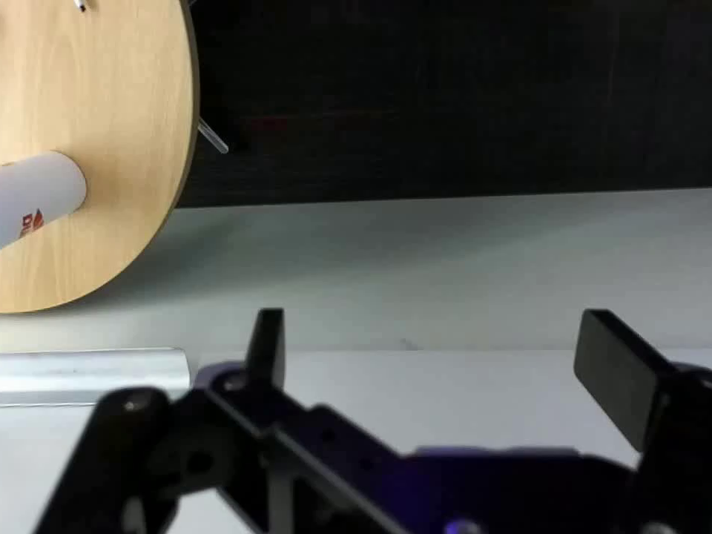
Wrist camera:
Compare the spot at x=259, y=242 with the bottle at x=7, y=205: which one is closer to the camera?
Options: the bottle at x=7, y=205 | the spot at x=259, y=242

the bottle at x=7, y=205

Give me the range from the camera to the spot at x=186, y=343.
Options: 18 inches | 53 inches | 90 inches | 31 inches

31 inches

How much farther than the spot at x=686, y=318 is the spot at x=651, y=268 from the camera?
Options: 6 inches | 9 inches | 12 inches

6 inches

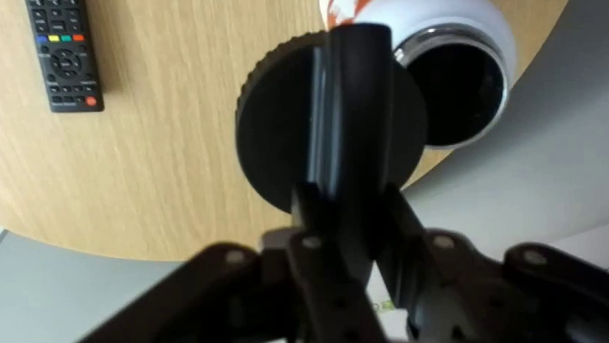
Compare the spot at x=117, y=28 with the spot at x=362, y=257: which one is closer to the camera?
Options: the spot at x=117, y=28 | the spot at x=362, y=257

the spot at x=362, y=257

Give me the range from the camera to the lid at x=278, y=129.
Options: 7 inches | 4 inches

7 inches

